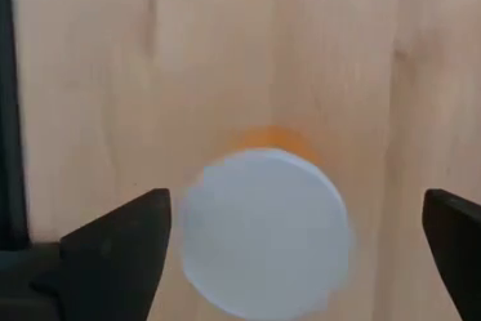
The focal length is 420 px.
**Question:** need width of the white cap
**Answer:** 39 millimetres

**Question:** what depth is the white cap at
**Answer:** 96 millimetres

